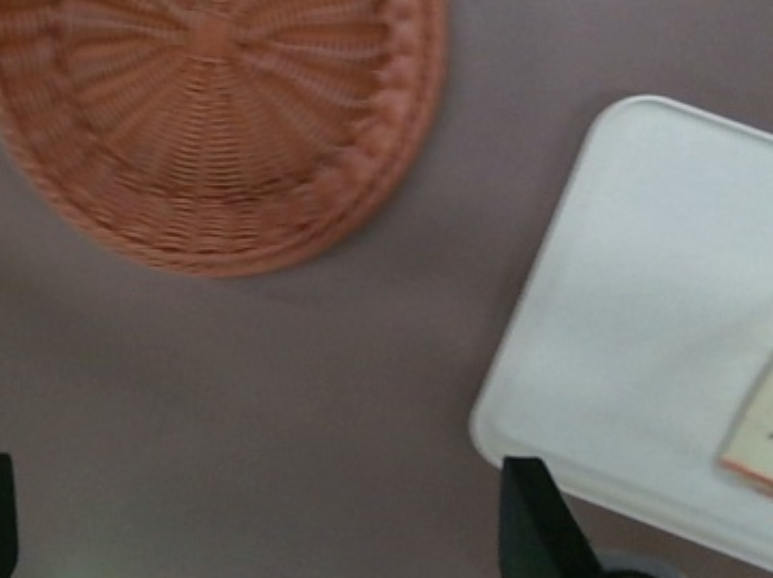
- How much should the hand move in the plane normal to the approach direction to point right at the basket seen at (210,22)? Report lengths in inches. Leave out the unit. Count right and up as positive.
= [-2.3, 4.1]
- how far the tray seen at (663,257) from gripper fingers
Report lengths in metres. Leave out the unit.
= 0.420
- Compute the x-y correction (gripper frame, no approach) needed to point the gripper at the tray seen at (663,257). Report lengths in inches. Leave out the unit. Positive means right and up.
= [8.9, -1.6]
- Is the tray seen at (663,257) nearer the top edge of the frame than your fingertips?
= yes
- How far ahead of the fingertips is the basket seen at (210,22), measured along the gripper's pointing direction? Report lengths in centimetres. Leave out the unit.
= 38.2
